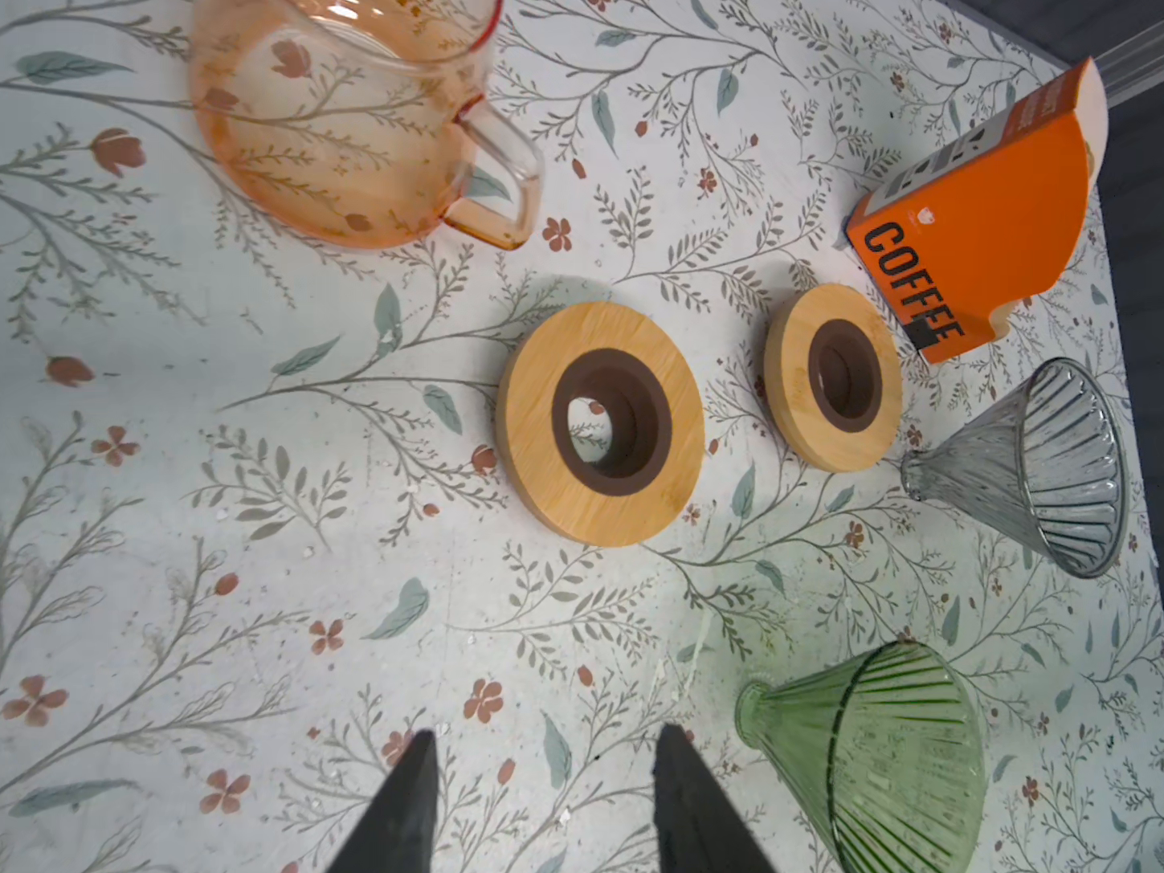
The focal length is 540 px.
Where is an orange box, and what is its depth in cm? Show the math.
Location: (965, 234)
Opposite edges: (962, 137), (1051, 286)
Size in the image = sqrt((1051 - 962)^2 + (286 - 137)^2) = 174 px
Physical size ≈ 9.3 cm
Distance from the camera = focal length * physical size / size in the image = 540 * 9.3 / 174 = 28.9 cm
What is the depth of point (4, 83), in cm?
17.7
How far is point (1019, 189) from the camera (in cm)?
28.4
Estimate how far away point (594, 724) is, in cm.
24.4
